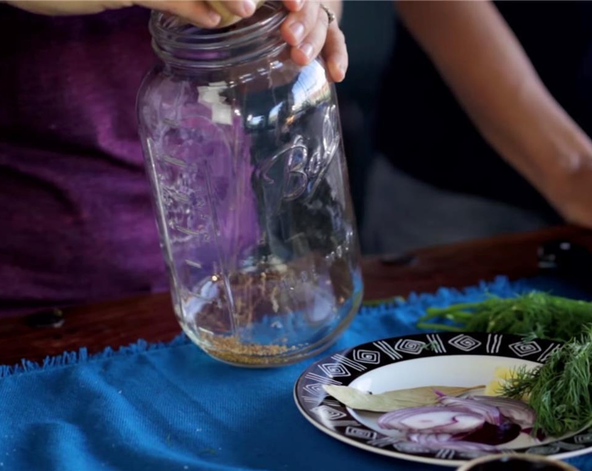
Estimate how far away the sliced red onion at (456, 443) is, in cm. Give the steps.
Edge pixels: (409, 440), (495, 446)
Physical span ≈ 4.5 cm
Span in the image = √((495 - 409)² + (446 - 440)²) = 86 px
Focal length ≈ 1530 px
Depth = focal length · physical span / span in the image = 1530 · 4.5 / 86 = 80.1 cm
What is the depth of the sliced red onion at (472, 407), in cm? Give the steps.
Edge pixels: (442, 396), (503, 420)
Physical span ≈ 3.6 cm
Span in the image = √((503 - 442)² + (420 - 396)²) = 66 px
Depth = focal length · physical span / span in the image = 1530 · 3.6 / 66 = 83.5 cm
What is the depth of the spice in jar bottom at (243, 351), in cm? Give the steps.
Edge pixels: (208, 348), (291, 362)
Physical span ≈ 5.1 cm
Span in the image = √((291 - 208)² + (362 - 348)²) = 84 px
Depth = focal length · physical span / span in the image = 1530 · 5.1 / 84 = 92.9 cm
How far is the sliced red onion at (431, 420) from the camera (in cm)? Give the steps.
Edge pixels: (378, 419), (486, 422)
Physical span ≈ 5.8 cm
Span in the image = √((486 - 378)² + (422 - 419)²) = 108 px
Depth = focal length · physical span / span in the image = 1530 · 5.8 / 108 = 82.2 cm
